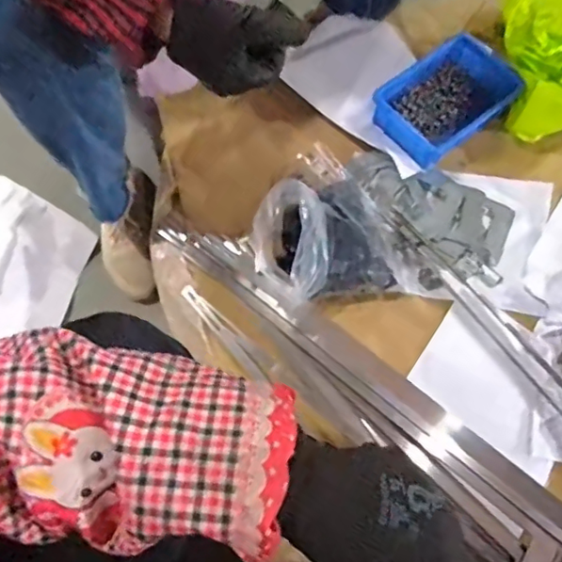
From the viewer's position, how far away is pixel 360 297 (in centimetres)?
73.8

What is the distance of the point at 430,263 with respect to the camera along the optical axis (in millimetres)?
767

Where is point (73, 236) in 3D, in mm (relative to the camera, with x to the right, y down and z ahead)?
(-318, -68, 843)

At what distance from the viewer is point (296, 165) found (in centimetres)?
79.5

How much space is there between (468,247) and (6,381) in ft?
2.144

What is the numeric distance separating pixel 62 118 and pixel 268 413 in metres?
0.413

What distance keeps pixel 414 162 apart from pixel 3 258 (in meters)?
0.612

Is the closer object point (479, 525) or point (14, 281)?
point (479, 525)

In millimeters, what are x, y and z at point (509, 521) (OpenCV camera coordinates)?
(275, 289, 658)

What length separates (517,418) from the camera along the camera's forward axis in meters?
0.695

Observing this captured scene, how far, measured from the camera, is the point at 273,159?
2.675 feet

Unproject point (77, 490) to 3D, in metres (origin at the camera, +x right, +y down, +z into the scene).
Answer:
(-0.098, 0.101, 0.263)

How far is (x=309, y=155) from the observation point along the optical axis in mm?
789

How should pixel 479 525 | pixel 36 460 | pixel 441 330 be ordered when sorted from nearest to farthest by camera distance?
pixel 36 460 → pixel 479 525 → pixel 441 330

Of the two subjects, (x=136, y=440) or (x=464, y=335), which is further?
(x=464, y=335)

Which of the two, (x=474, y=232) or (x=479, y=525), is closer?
(x=479, y=525)

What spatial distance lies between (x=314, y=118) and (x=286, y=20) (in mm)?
440

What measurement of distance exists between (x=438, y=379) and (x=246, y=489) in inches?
19.99

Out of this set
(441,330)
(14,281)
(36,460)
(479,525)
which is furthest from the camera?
(14,281)

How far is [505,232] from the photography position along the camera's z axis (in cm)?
79.0

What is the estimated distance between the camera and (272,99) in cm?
87.7

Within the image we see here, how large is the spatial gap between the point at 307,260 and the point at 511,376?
0.307 m

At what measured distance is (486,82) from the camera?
0.829 metres
